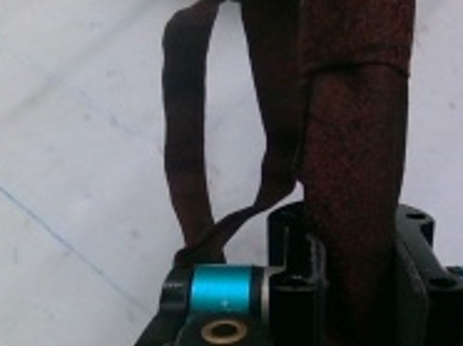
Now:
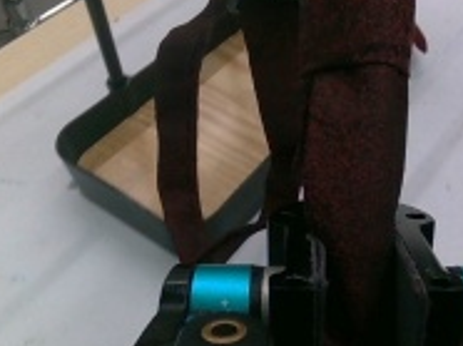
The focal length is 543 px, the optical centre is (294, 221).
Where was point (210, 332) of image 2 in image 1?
on the gripper
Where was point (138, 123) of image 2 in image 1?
out of view
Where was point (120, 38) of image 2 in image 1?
out of view
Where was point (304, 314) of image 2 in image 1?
on the gripper
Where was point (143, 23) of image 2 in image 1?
out of view
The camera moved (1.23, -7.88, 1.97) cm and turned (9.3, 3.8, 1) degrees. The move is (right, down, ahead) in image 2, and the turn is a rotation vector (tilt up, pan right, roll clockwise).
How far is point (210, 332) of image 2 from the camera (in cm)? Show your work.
Match in image 1: it moves with the camera, so can't triangulate
Depth by eye ≈ 6.8 cm
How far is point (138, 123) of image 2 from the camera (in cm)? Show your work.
Match in image 1: out of view, so can't triangulate
Depth by eye ≈ 29.8 cm
